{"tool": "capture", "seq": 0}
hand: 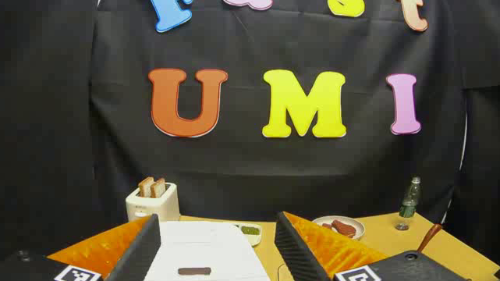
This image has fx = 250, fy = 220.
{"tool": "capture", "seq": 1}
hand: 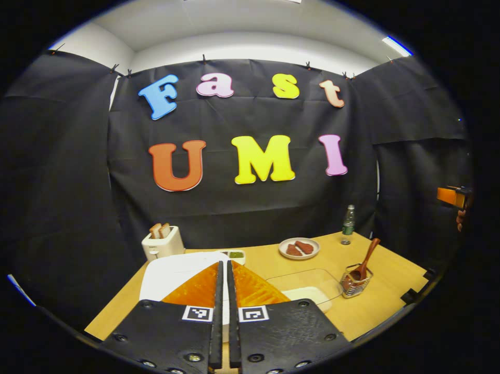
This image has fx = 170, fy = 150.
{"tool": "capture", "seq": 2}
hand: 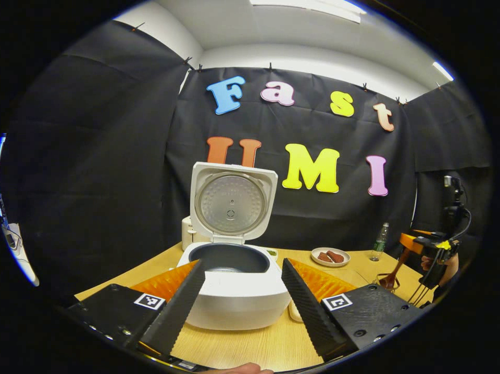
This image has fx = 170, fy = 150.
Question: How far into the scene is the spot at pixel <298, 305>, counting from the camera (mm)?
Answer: Roughly 86 millimetres.

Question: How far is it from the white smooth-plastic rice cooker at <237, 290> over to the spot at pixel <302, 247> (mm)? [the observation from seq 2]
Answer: Approximately 798 millimetres.

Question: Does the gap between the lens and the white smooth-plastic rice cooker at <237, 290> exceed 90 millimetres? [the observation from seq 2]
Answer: yes

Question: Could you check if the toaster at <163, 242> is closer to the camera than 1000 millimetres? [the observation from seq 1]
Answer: yes

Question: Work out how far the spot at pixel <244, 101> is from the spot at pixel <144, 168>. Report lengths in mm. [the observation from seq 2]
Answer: Estimated: 781 millimetres.

